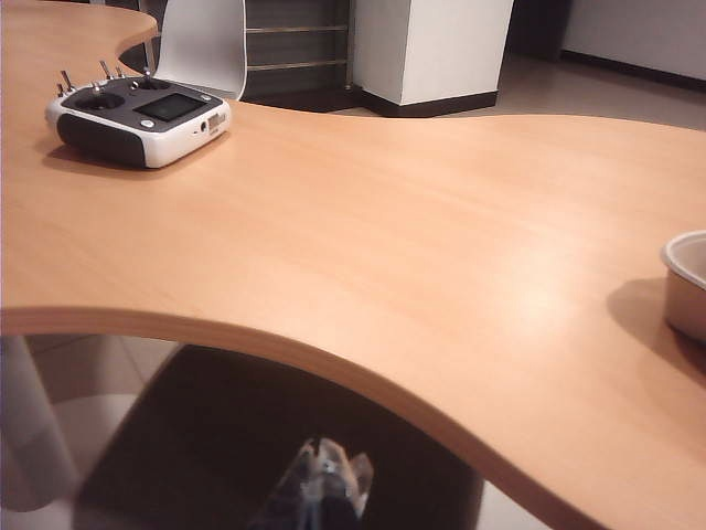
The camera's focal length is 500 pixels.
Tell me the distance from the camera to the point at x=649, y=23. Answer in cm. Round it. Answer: The depth is 503 centimeters.
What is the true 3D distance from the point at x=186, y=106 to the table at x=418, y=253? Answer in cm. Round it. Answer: Just about 35 centimeters.
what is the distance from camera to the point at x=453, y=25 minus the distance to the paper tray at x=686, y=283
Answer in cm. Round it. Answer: by 298 centimeters
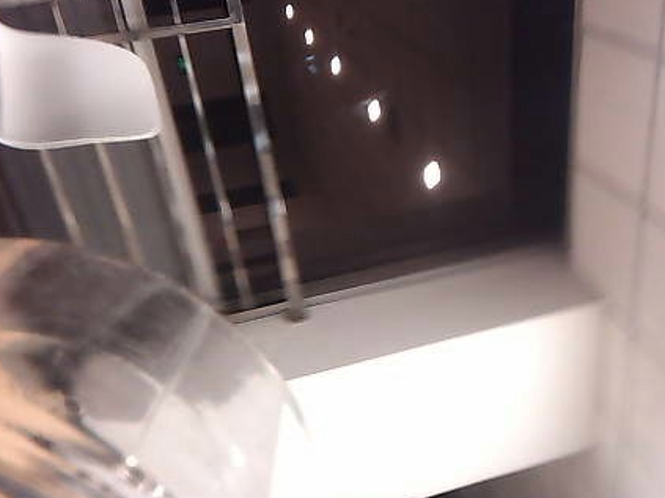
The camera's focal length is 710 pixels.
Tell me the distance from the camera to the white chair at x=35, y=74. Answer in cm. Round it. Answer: The depth is 202 centimeters.
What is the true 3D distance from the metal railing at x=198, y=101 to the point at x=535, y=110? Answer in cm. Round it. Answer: Just about 149 centimeters.
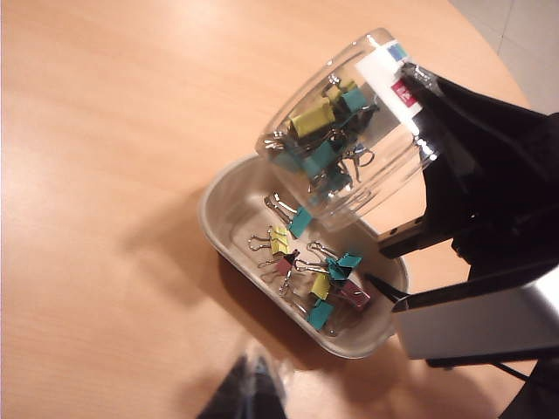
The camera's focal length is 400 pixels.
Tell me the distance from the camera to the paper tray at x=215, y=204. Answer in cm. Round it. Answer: The depth is 34 centimeters.
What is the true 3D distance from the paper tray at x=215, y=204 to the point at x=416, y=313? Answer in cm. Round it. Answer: Just about 22 centimeters.
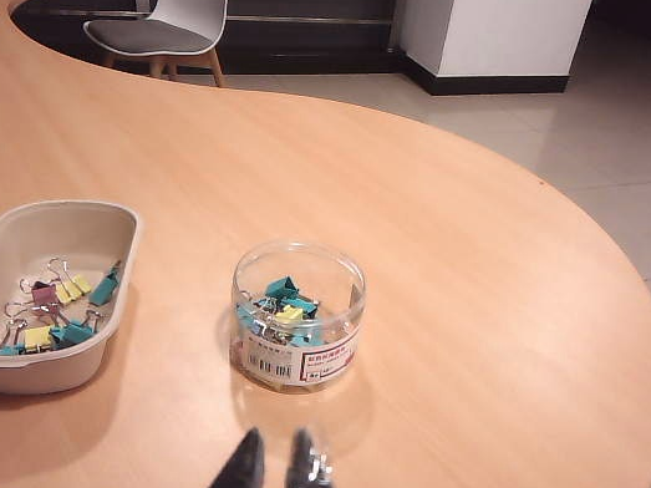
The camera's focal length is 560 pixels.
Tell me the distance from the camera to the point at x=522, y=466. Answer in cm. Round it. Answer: The depth is 38 centimeters.
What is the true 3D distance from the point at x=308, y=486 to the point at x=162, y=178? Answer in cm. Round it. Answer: Just about 60 centimeters.
